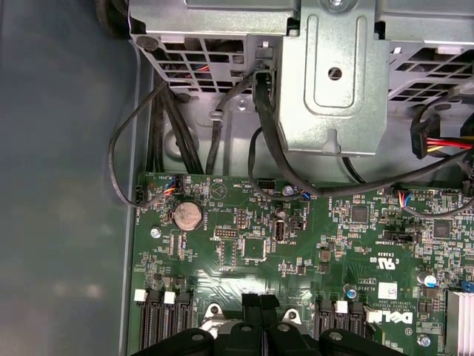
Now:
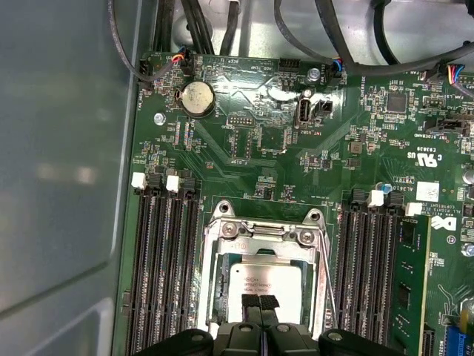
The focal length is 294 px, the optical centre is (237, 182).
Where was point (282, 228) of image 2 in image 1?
hidden
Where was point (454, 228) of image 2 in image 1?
[411, 322]
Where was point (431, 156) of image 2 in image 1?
[390, 260]
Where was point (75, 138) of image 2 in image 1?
[87, 287]
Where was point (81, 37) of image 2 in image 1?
[88, 205]
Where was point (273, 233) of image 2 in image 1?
hidden
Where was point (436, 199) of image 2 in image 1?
[395, 297]
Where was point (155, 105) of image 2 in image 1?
[151, 220]
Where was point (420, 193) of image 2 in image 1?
[381, 292]
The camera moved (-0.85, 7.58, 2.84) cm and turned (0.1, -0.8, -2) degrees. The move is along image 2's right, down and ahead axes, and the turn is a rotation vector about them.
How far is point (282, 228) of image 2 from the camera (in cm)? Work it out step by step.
Match in image 1: hidden, so can't triangulate
Depth ≈ 17.5 cm
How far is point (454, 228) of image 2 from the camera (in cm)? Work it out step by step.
Match in image 1: (411, 322)
Lens distortion: small
Without the rotation = (411, 322) rotated by (-0.1, 0.8, 2) degrees = (412, 330)
Parallax in y = 330 - 228 = 102 px
Pixels from centre = 330 - 182 = 148 px
Depth = (focal length × move down - pixels from centre × move ahead) / parallax = (294 × 7.58 - 148 × 2.84) / 102 = (2228.52 - 420.32) / 102 = 1808.2 / 102 = 17.7 cm
